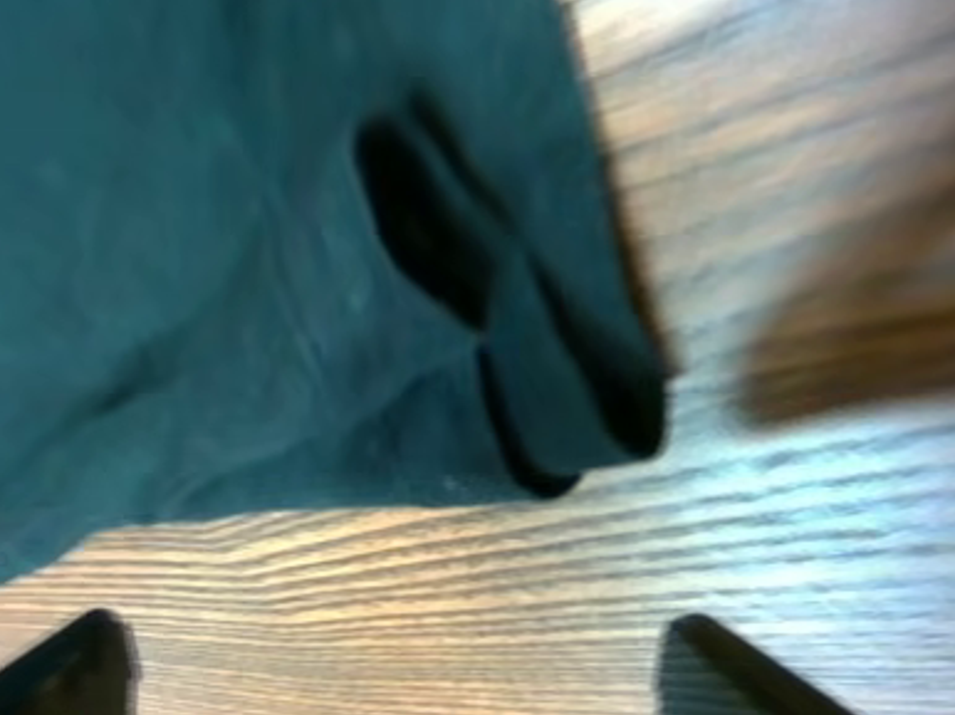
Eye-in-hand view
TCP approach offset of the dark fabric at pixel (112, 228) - 0.06 metres.
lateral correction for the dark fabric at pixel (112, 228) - Left.
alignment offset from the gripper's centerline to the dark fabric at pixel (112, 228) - 0.05 metres to the left, 0.03 metres up.
